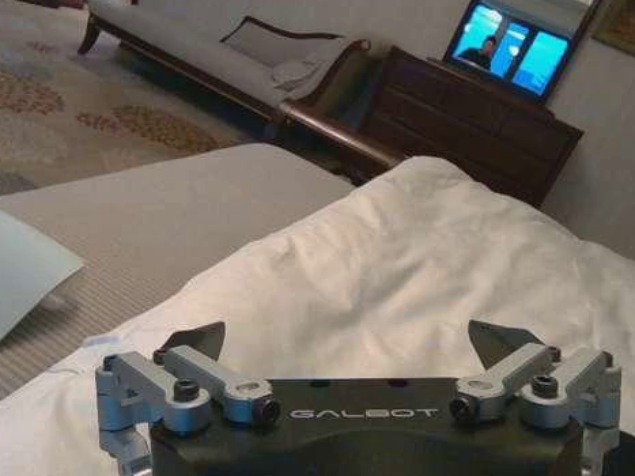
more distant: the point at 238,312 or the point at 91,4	The point at 91,4.
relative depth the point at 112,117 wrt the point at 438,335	6.5 ft.
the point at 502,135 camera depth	9.7 ft.
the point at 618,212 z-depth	10.8 ft.
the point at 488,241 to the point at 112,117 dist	7.1 ft.
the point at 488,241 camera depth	3.6 ft.
